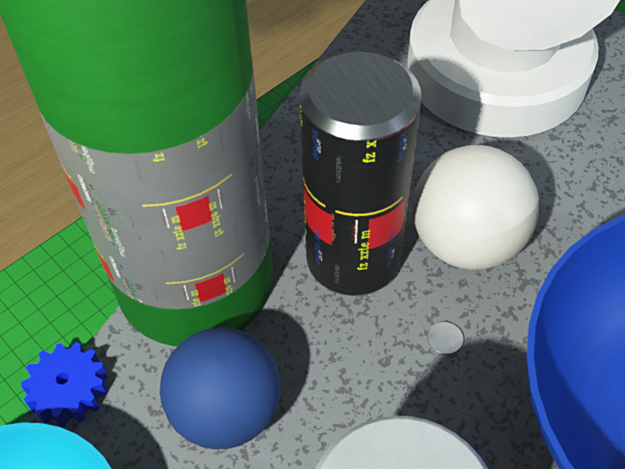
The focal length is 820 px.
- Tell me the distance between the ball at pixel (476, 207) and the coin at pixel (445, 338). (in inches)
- 2.9 inches
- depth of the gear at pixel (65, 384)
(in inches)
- 16.1 inches.
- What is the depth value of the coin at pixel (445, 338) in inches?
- 17.0 inches, roughly.
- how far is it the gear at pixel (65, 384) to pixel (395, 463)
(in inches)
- Just about 7.9 inches.
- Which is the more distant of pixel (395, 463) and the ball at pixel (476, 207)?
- The ball at pixel (476, 207) is further away.
